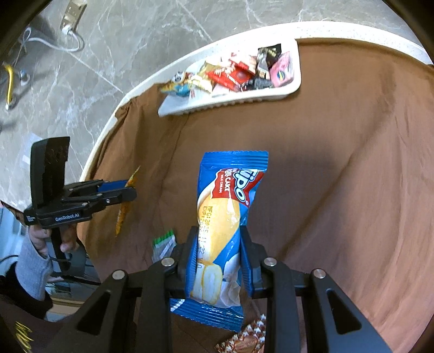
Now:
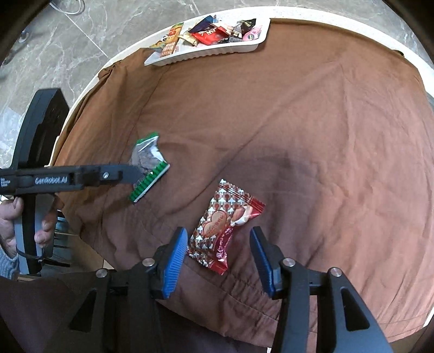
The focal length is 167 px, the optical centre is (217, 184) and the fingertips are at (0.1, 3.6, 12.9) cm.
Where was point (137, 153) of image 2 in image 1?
[158, 256]
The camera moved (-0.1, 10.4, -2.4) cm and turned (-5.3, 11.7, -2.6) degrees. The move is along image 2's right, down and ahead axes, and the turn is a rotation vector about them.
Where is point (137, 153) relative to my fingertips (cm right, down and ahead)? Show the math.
Match in image 1: (158, 256)
Lens distortion: too large to triangulate
Depth by eye ≈ 18.8 cm
Right of the camera ≈ -9.9 cm
Down from the camera ≈ -3.9 cm
From the fingertips = (right, down, depth) − fingertips = (-9.9, -3.9, 18.8) − (0.1, 3.6, 12.9) = (-10.0, -7.5, 5.9) cm
Would the fingertips close on that exact spot? no
